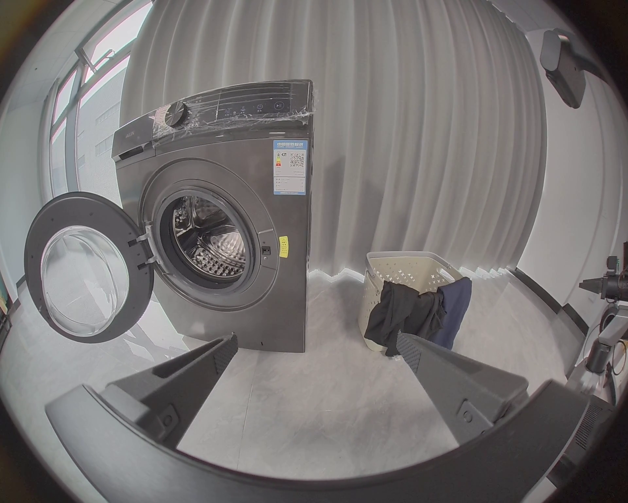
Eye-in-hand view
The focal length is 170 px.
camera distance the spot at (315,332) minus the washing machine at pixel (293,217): 364 millimeters
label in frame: Y
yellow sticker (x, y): (283,246)
